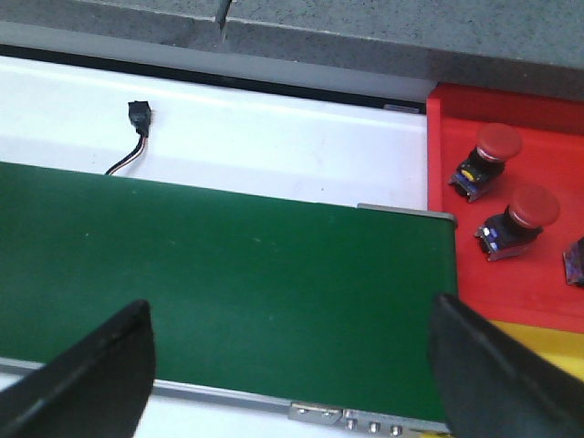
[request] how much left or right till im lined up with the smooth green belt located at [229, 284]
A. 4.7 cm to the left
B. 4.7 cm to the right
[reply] A. 4.7 cm to the left
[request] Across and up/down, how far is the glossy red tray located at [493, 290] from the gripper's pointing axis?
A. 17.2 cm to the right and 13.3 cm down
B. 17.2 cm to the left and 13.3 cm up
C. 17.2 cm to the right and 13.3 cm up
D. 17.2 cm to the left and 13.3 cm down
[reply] A. 17.2 cm to the right and 13.3 cm down
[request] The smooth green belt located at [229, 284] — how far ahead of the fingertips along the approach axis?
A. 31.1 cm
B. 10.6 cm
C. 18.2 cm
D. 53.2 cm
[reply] C. 18.2 cm
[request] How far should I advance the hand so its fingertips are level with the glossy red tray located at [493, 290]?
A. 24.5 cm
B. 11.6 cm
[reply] A. 24.5 cm
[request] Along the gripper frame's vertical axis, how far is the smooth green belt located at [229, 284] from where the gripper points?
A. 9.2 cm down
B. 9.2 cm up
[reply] A. 9.2 cm down
